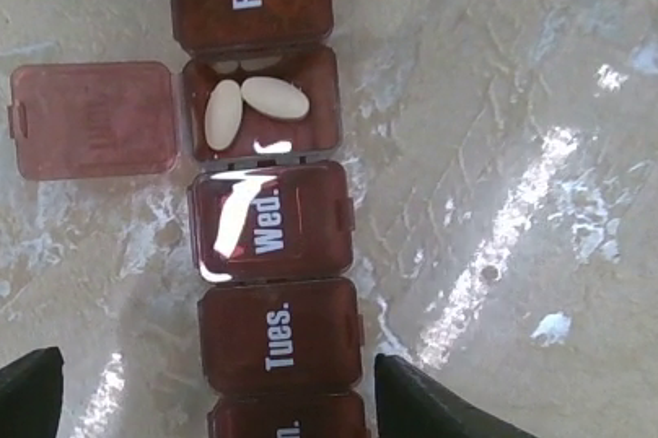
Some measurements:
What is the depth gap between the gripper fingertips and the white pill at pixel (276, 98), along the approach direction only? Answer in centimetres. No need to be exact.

6 centimetres or so.

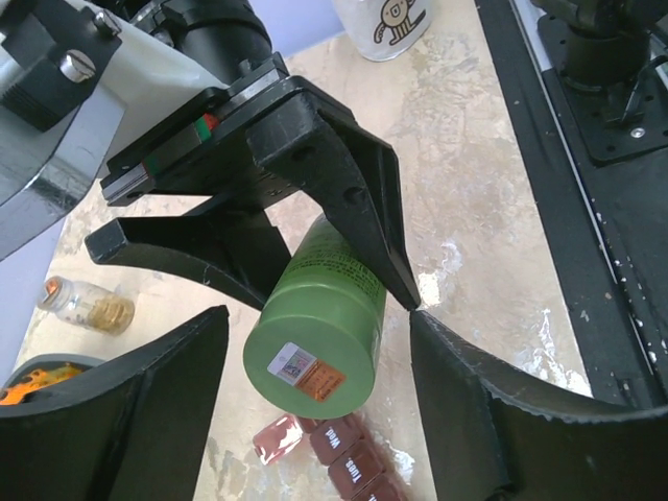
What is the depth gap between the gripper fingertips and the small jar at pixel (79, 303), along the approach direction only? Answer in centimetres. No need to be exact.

18 centimetres or so.

